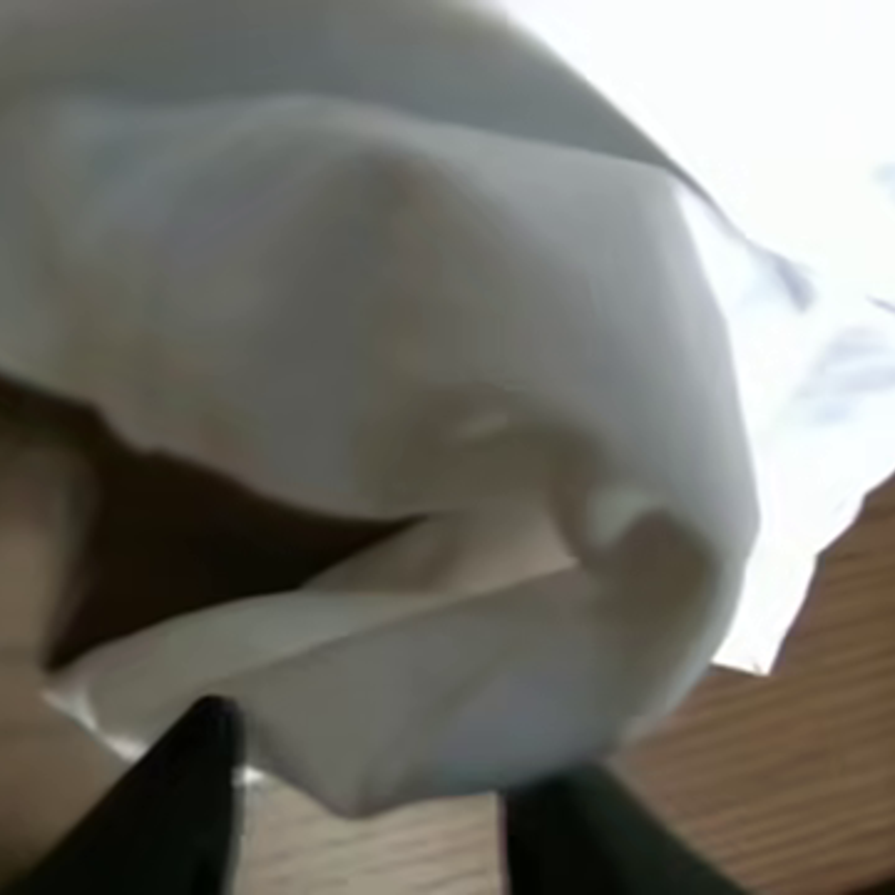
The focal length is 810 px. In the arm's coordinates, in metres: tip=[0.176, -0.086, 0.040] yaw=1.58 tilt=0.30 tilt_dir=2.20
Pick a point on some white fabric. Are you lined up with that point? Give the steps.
White fabric: at (302, 224)
Spot straight below the gripper: (275, 556)
Gap right in the image: about 0.004 m
Gap up in the image: about 0.057 m
Image right, in the arm's axes = (cos(yaw), sin(yaw)) = (cos(1.58), sin(1.58)) = (-0.009, 1.000)
Image up, in the arm's axes = (-sin(yaw), cos(yaw)) = (-1.000, -0.009)
Move = gap right * image right + gap up * image up = 0.004 * (-0.009, 1.000) + 0.057 * (-1.000, -0.009) = (-0.057, 0.003) m
Goal = tip + move = (0.176, -0.086) + (-0.057, 0.003) = (0.119, -0.083) m
Distance to move = sqrt((-0.057)^2 + 0.003^2) = 0.057 m
Lined up (within 0.02 m)? 0.057 >= 0.02, so no
